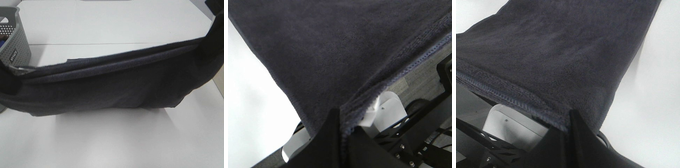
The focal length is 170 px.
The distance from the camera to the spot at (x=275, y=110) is 0.33 meters.
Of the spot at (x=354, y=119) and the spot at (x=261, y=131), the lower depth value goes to the spot at (x=354, y=119).
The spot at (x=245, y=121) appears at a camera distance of 0.31 meters.
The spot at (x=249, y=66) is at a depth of 0.31 meters.
